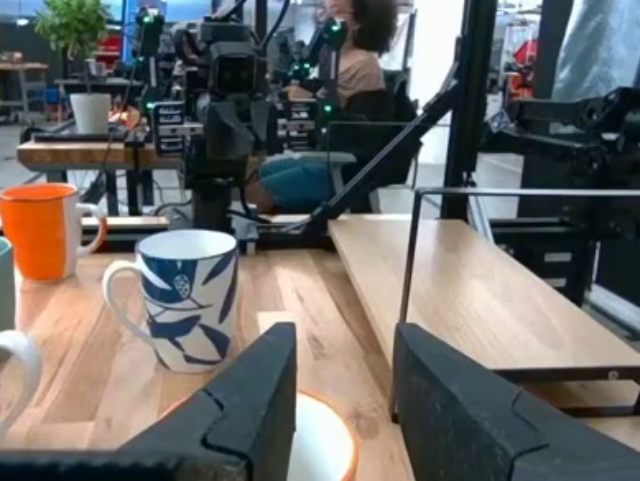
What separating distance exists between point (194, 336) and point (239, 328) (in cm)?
9.2

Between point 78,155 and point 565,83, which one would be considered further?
point 565,83

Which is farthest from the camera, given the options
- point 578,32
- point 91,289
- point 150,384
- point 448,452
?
point 578,32

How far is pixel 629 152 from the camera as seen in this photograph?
796mm

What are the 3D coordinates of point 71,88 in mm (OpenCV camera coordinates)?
(-908, -555, 1923)

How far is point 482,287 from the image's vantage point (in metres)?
0.545

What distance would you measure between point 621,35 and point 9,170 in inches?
201.84

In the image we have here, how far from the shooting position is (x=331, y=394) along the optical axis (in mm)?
424

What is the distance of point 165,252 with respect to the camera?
1.457ft

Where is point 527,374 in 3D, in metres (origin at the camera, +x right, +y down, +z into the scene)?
(0.152, 0.099, 0.393)

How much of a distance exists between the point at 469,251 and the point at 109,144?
1.450m

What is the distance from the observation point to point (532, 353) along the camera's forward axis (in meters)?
0.416

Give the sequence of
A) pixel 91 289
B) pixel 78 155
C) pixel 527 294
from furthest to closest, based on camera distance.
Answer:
pixel 78 155
pixel 91 289
pixel 527 294

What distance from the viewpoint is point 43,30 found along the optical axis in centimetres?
171.7

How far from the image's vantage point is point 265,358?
0.087 m

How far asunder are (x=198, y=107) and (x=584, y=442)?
1.905 feet

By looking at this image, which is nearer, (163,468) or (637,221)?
(163,468)

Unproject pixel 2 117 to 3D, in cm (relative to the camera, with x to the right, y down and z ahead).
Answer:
(-328.9, -126.9, 541.0)

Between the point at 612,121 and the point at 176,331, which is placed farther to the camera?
the point at 612,121

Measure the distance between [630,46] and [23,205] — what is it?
2470mm

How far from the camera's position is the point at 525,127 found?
48.21 inches

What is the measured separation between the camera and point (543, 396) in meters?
0.432

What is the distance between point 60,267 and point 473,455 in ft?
2.121
